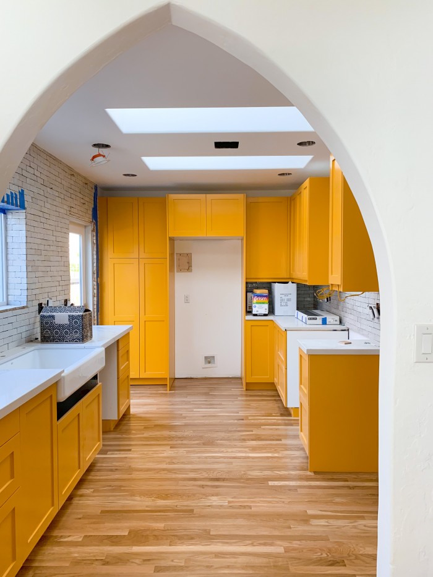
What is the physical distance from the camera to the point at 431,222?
123cm

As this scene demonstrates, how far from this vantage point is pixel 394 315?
1.24 metres

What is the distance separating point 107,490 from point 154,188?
3.76 meters

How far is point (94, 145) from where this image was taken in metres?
3.58

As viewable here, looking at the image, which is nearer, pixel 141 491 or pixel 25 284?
pixel 141 491

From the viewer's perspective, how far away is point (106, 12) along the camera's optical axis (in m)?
1.19

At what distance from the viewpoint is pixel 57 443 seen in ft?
7.63

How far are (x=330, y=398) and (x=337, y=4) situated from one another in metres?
2.47

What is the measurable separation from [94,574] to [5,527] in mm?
525

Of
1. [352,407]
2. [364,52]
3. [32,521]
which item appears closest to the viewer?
[364,52]

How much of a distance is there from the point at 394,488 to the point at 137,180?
4.45 m

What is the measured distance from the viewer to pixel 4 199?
3045mm

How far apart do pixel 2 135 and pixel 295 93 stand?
86 cm

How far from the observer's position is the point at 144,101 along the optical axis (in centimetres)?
272

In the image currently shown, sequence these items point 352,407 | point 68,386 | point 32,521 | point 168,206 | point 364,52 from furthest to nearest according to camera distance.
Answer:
point 168,206
point 352,407
point 68,386
point 32,521
point 364,52

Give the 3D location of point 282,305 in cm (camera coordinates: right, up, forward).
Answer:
(82, -21, 527)

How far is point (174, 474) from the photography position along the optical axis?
302 cm

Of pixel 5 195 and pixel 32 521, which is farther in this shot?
pixel 5 195

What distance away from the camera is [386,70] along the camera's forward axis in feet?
4.02

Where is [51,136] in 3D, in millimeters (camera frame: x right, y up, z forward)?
(-1291, 1182, 3324)

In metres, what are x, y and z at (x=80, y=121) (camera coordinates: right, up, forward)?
(-0.96, 1.18, 3.01)

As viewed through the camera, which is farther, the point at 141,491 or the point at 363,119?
the point at 141,491

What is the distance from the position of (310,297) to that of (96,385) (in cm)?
337
